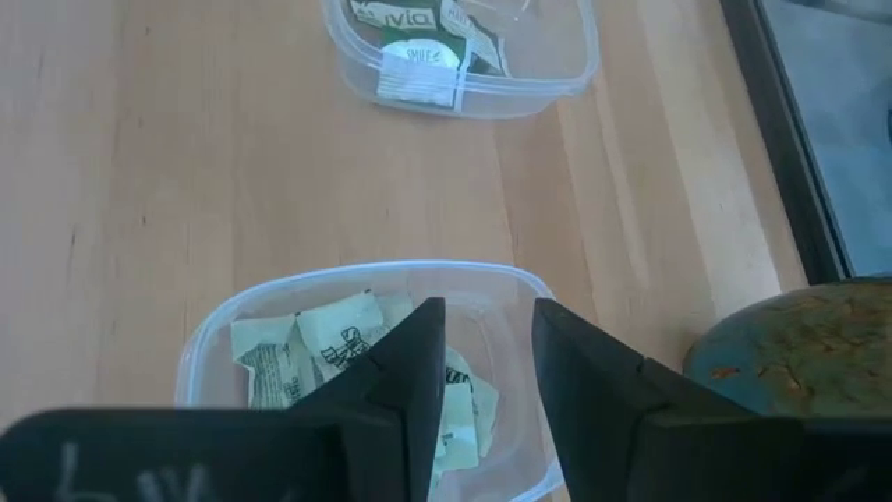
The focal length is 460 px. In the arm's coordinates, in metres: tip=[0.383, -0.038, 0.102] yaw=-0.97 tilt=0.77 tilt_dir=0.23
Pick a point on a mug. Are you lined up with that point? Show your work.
Mug: at (802, 356)
Where the gripper would land if it went straight down: (388, 369)
Error right in the picture ≈ 0.160 m
Error up in the picture ≈ 0.004 m
Picture right, in the arm's axes = (cos(yaw), sin(yaw)) = (cos(-0.97), sin(-0.97)) = (0.565, -0.825)
Picture up, in the arm's axes = (-sin(yaw), cos(yaw)) = (0.825, 0.565)
Move = error right · picture right + error up · picture up = 0.160 · (0.565, -0.825) + 0.004 · (0.825, 0.565) = (0.094, -0.130) m
Goal = tip + move = (0.383, -0.038) + (0.094, -0.130) = (0.477, -0.168) m
Length of the move = √(0.094² + (-0.130)²) = 0.160 m
Lined up (within 0.02 m)? 0.160 ≥ 0.02, so no
